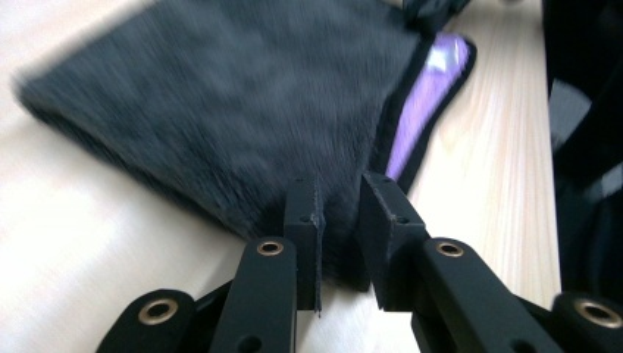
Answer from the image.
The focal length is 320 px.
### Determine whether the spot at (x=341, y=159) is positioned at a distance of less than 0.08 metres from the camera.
no

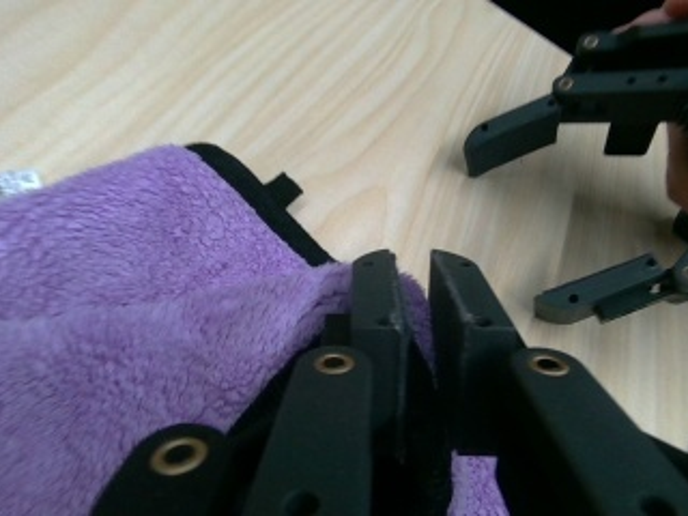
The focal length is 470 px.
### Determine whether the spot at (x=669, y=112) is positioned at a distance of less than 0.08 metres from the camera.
no

